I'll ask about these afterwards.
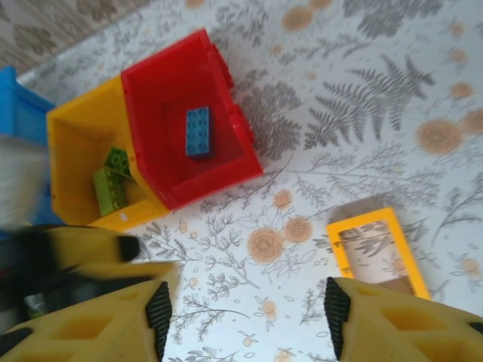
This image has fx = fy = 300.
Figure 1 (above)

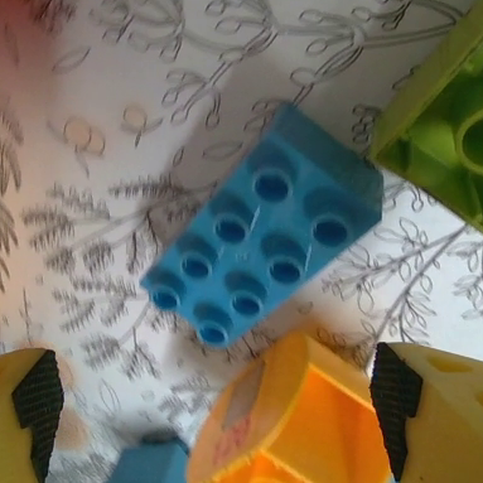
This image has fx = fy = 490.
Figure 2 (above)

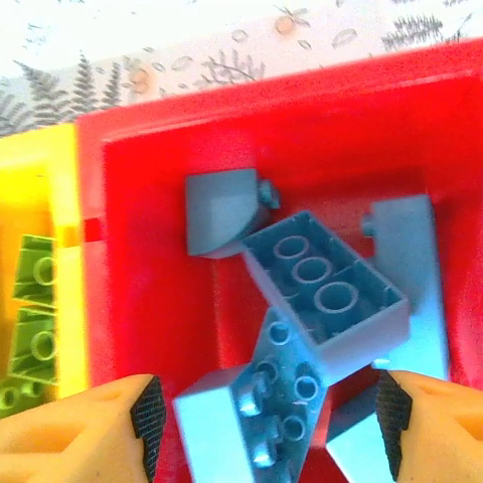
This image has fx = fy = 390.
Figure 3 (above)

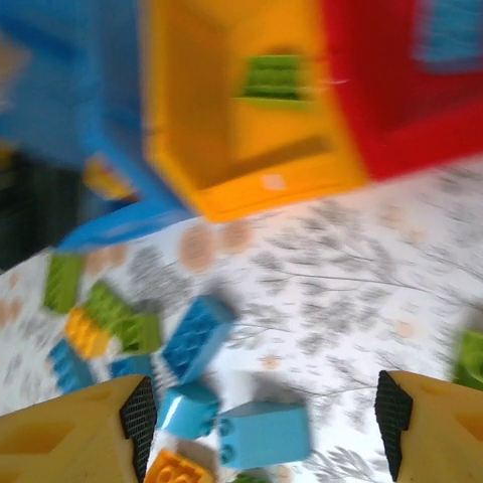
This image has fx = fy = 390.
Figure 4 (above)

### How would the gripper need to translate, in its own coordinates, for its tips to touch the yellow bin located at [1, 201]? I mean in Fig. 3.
Should be 4.4 inches left, 0.7 inches up and 3.4 inches forward.

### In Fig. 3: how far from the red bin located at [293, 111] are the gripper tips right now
That's about 2.8 inches.

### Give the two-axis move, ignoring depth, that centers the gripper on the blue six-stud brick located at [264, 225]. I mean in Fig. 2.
0.5 inches right and 0.5 inches up, roughly.

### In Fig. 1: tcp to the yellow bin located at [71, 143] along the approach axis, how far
That'd be 12.2 inches.

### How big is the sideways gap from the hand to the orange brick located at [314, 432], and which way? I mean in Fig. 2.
That's 1.0 inches right.

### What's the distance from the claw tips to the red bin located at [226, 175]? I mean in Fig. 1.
Estimated at 9.3 inches.

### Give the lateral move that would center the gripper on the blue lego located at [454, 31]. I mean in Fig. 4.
Just about 4.0 inches right.

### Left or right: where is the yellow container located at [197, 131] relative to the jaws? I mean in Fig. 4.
It's left for the yellow container located at [197, 131].

